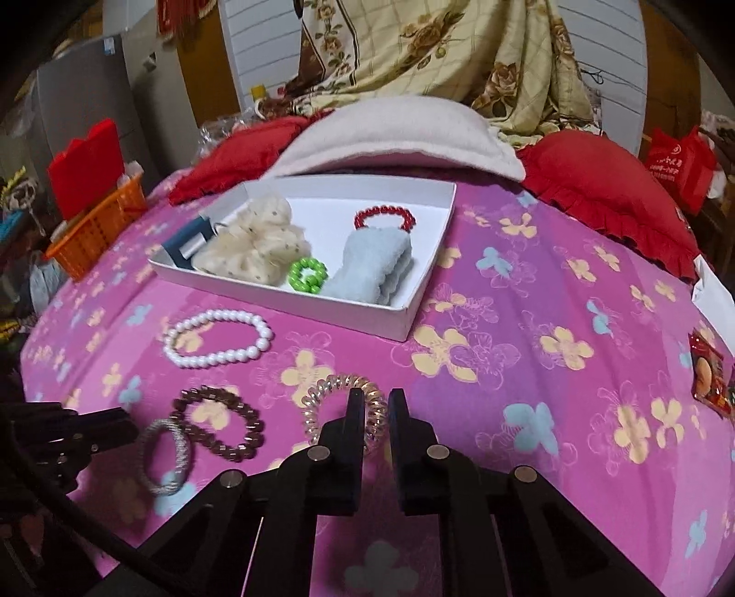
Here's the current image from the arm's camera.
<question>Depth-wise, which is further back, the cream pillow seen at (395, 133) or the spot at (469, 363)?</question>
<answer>the cream pillow seen at (395, 133)</answer>
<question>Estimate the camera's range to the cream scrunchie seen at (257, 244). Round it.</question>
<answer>0.25 m</answer>
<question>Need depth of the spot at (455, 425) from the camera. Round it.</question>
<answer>0.15 m</answer>
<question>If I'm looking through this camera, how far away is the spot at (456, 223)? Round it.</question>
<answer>0.29 m</answer>
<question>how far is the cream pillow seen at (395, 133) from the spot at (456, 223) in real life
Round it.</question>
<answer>0.19 m</answer>
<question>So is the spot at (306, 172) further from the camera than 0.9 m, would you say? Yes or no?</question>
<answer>no</answer>
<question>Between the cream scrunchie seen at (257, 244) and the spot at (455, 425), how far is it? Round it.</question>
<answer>0.23 m</answer>
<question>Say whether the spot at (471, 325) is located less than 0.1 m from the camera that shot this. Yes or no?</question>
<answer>no</answer>
